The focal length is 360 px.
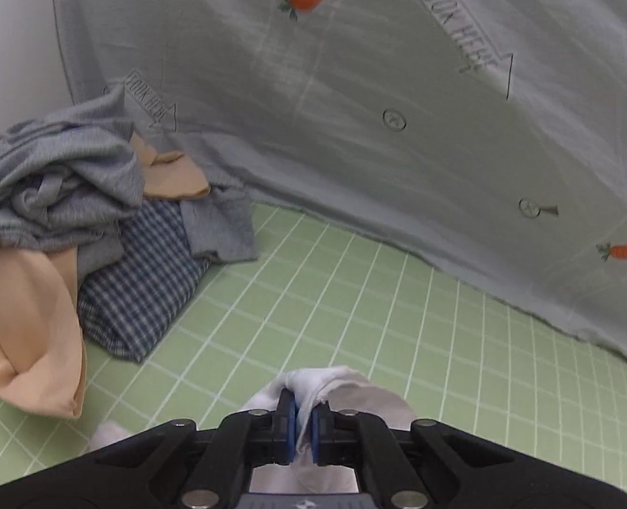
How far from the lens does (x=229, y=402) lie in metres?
0.276

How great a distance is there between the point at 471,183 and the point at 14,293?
0.485m

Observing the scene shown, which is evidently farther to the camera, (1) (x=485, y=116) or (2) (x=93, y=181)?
(1) (x=485, y=116)

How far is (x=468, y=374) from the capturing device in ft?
1.079

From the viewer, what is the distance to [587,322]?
1.292 ft

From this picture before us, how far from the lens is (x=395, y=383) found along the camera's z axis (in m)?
0.312

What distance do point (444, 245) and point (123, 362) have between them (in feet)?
1.352

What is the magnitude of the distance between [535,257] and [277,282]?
333 mm

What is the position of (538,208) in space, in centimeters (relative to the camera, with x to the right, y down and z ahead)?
(26.7, -6.6, 36.1)

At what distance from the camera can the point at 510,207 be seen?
1.255 ft

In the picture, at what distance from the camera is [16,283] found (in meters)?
0.216

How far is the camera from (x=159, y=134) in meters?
0.552

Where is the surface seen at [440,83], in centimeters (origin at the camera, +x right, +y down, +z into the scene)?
(13.4, -18.9, 33.3)

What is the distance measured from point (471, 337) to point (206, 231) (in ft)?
1.055

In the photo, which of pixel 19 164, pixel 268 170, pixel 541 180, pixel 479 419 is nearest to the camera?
pixel 19 164

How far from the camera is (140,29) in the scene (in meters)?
0.432

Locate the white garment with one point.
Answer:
[333, 385]

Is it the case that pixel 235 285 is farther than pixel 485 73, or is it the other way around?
pixel 235 285
